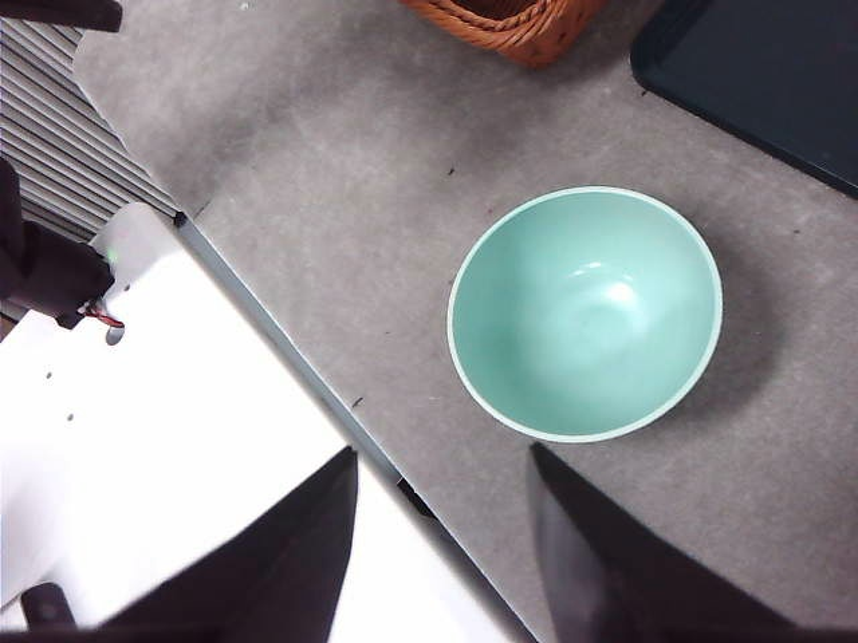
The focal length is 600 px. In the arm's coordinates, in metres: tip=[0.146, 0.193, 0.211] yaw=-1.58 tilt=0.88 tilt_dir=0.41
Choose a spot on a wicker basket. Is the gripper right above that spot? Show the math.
Wicker basket: at (531, 32)
Spot straight below the gripper: (618, 536)
Gap right in the image ≈ -0.007 m
Gap up in the image ≈ 0.249 m
Image right, in the arm's axes = (cos(yaw), sin(yaw)) = (cos(-1.58), sin(-1.58)) = (-0.009, -1.000)
Image up, in the arm's axes = (-sin(yaw), cos(yaw)) = (1.000, -0.009)
Move = gap right × image right + gap up × image up = -0.007 × (-0.009, -1.000) + 0.249 × (1.000, -0.009) = (0.249, 0.005) m
New position = tip + move = (0.146, 0.193) + (0.249, 0.005) = (0.395, 0.198) m
Length of the move = √(0.249² + 0.005²) = 0.249 m
Lined up (within 0.02 m)? 0.249 ≥ 0.02, so no
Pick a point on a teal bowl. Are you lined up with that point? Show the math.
Teal bowl: at (585, 311)
Spot straight below the gripper: (618, 536)
Gap right in the image ≈ -0.003 m
Gap up in the image ≈ 0.110 m
Image right, in the arm's axes = (cos(yaw), sin(yaw)) = (cos(-1.58), sin(-1.58)) = (-0.009, -1.000)
Image up, in the arm's axes = (-sin(yaw), cos(yaw)) = (1.000, -0.009)
Move = gap right × image right + gap up × image up = -0.003 × (-0.009, -1.000) + 0.110 × (1.000, -0.009) = (0.110, 0.002) m
New position = tip + move = (0.146, 0.193) + (0.110, 0.002) = (0.256, 0.195) m
Length of the move = √(0.110² + 0.002²) = 0.110 m
Lined up (within 0.02 m)? 0.110 ≥ 0.02, so no
